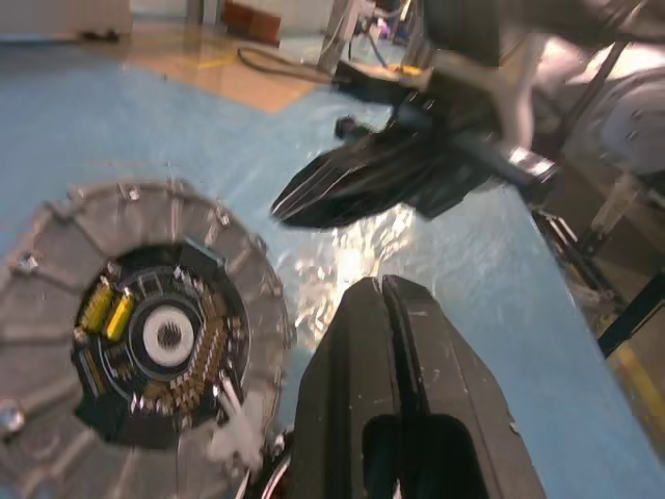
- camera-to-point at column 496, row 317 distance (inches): 11.6
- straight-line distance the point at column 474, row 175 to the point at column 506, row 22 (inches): 2.2
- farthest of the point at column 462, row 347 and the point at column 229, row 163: point at column 229, row 163
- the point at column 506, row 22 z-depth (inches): 5.7
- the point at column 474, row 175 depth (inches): 6.8
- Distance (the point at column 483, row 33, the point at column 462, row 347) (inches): 5.0
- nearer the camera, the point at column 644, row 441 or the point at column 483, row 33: point at column 483, row 33
